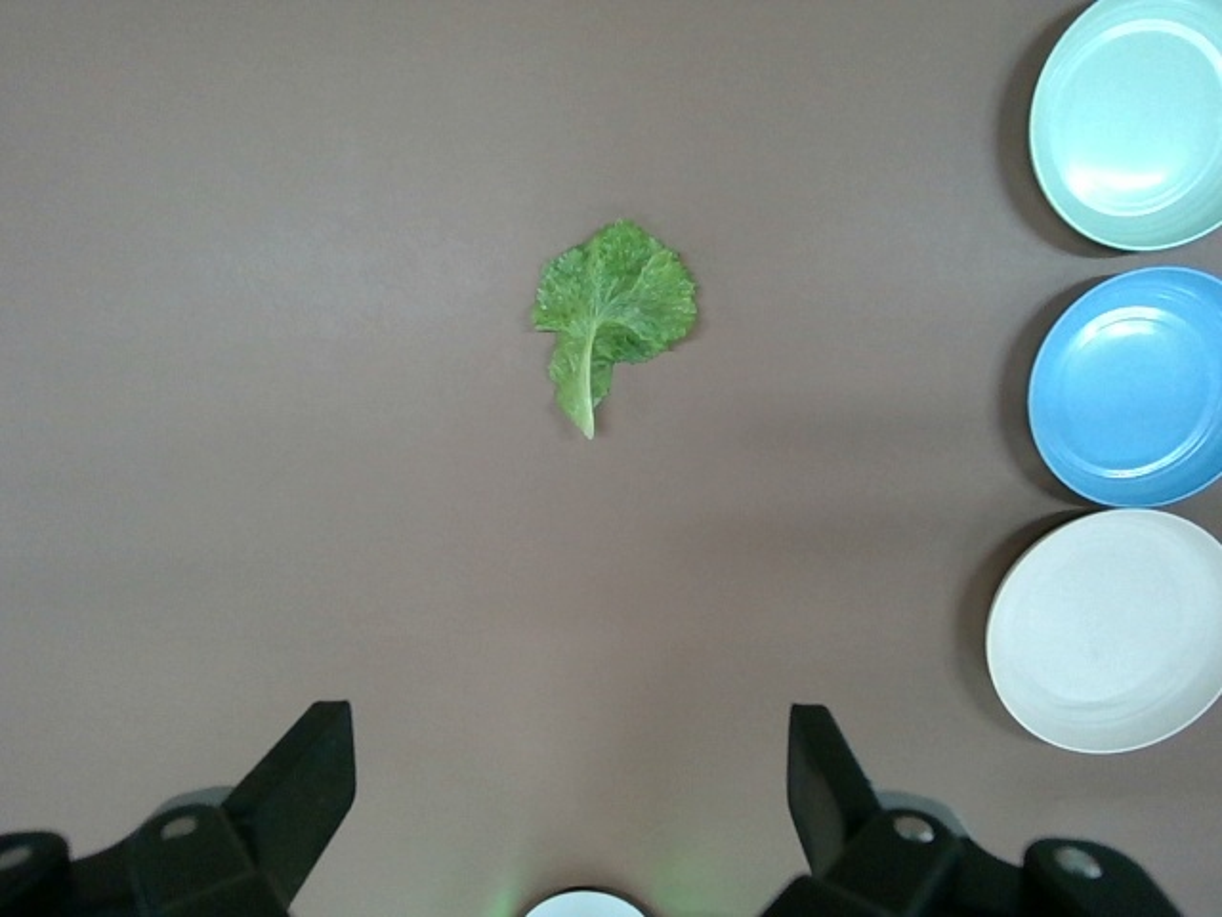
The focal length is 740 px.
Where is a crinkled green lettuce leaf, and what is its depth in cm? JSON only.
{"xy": [617, 297], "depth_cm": 59.7}
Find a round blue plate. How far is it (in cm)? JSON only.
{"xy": [1127, 373], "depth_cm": 61.6}
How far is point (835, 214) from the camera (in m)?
0.599
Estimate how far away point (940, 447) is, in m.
0.633
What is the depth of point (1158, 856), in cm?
70.2
